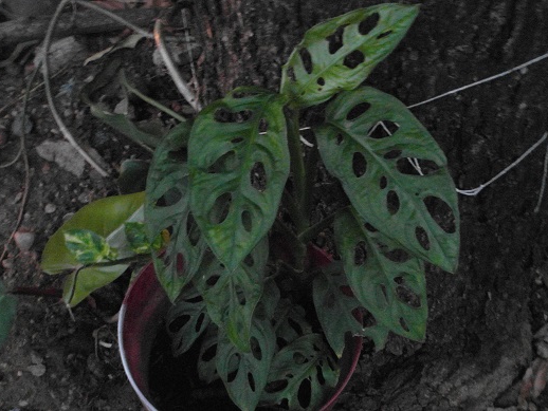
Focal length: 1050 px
Compare the plant stem @ [297, 182] with pixel [40, 2]: which one is closer to the camera? -> the plant stem @ [297, 182]
What's the camera depth reading for the green leaf with holes @ [389, 175] (inches)? -> 28.7 inches
which of pixel [0, 201] and pixel [489, 41] does the camera see from farther away -> pixel [0, 201]
If you stretched a string from the plant stem @ [297, 182] straight to pixel [489, 41], how long would it be (inches)? -> 7.9 inches
How far is pixel [537, 57] from me, looking through this camera (inches)? -> 34.2 inches
Find the distance between the green leaf with holes @ [389, 175] and the thin wire @ [524, 64]. [inches] -> 8.1 inches
Please tell me the depth of the thin wire @ [524, 64] as seen from the camera. [inches] -> 34.2 inches
What distance separates pixel [0, 201] from pixel [537, 57] (inches)? -> 22.8 inches
